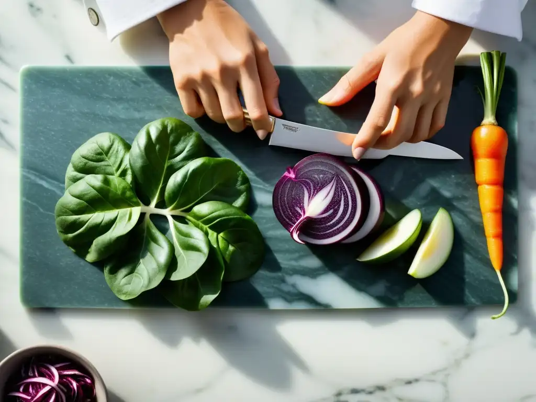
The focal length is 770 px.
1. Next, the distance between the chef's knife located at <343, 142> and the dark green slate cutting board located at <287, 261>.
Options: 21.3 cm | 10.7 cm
10.7 cm
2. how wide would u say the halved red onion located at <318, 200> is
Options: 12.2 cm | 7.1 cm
7.1 cm
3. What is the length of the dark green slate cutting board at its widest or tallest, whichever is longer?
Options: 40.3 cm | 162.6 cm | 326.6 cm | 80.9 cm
40.3 cm
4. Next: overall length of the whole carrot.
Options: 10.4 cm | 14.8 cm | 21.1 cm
21.1 cm
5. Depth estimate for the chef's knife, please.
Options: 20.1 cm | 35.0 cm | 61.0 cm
61.0 cm
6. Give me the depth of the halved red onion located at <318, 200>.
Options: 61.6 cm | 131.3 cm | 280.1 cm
61.6 cm
